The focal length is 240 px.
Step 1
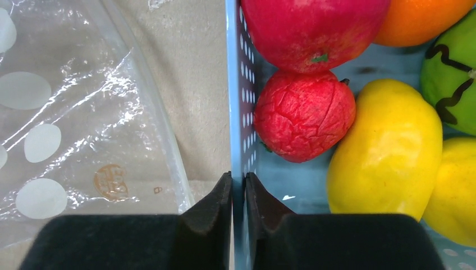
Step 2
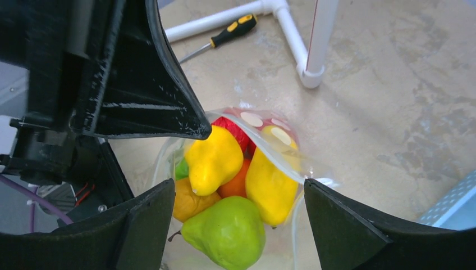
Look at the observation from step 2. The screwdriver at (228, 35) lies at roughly 481 millimetres from the camera.
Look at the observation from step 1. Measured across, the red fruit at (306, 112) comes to 59 millimetres.
